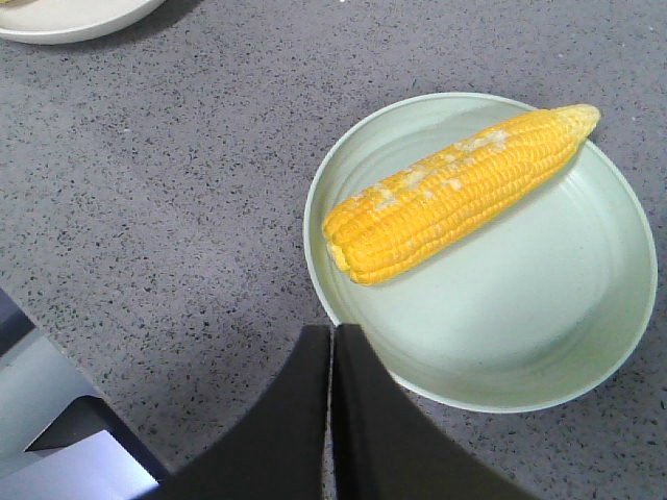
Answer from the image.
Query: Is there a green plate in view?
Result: yes
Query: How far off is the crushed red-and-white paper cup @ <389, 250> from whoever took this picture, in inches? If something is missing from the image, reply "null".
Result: null
